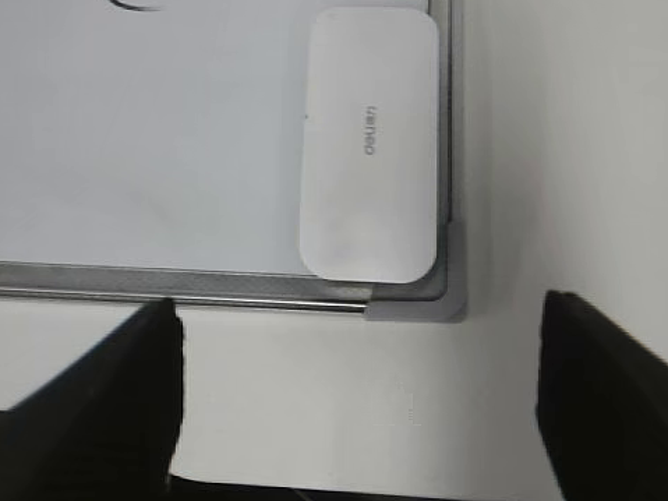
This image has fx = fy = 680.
[request] what depth is the point at x=346, y=423 at
Report lengths in mm. Digits only.
[reply] 313
[request] What's the distance from my viewpoint to the point at x=144, y=120? Report lengths in mm. Digits only.
[reply] 341
[request] How far is the point at x=42, y=313 from me, looking through this camera? Report lengths in mm. Digits only.
[reply] 334
[request] i need the depth for the point at x=53, y=367
Report lengths in mm. Digits only.
[reply] 330
[request] Does the point at x=525, y=73 lie farther from the camera than the point at x=10, y=437? (yes/no)
[reply] yes
